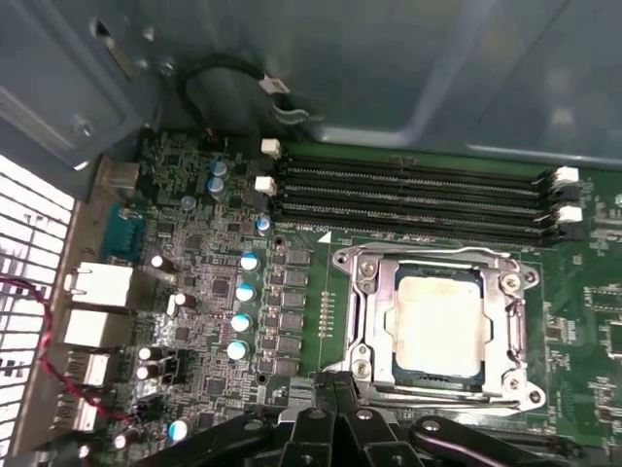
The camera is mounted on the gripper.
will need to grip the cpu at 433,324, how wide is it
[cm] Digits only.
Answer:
4.5
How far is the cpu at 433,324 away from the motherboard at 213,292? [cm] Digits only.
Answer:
10.6
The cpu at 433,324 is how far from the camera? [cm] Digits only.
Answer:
17.7
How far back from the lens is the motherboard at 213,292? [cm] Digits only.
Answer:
18.8
